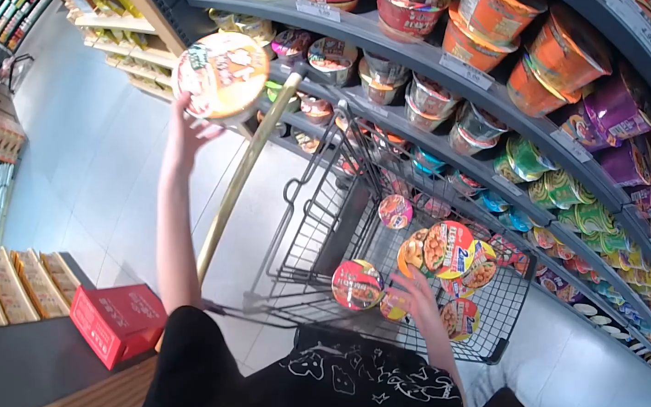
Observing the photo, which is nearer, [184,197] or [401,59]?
[184,197]

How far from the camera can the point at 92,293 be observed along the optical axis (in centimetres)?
96.5

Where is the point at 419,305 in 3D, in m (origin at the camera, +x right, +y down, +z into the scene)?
(0.166, 0.179, 0.456)

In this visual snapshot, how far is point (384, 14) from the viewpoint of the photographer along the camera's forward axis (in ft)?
1.372

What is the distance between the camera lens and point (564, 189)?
0.498m

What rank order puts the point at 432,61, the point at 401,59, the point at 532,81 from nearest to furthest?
the point at 532,81, the point at 432,61, the point at 401,59

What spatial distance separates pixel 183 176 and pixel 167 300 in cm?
17.5

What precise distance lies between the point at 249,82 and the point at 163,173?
164mm

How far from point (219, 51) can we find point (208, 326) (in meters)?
0.377

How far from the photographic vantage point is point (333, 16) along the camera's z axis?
1.528 feet

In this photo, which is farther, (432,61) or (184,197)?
(432,61)

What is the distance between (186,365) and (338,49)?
0.769 meters

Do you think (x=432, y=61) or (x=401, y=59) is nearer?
(x=432, y=61)

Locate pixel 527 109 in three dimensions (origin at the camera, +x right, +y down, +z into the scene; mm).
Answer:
(364, -181, 400)

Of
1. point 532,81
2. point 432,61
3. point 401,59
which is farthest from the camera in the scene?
point 401,59

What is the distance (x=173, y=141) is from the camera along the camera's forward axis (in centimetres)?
32.5

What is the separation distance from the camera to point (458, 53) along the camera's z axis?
39.6cm

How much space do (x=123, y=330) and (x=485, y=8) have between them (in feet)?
4.982

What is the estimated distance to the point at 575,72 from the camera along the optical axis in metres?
0.258

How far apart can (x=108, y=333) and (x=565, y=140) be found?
1.583 meters

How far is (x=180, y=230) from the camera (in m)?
0.345

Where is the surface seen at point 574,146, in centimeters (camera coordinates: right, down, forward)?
(46.1, -11.9, 36.7)

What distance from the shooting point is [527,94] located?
1.211ft
